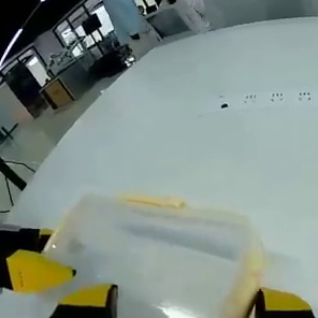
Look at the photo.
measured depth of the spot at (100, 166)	0.39m
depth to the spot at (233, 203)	0.21m
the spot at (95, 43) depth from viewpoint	4.17m
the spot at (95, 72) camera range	4.35m
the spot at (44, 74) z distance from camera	4.66m
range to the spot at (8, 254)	0.12m
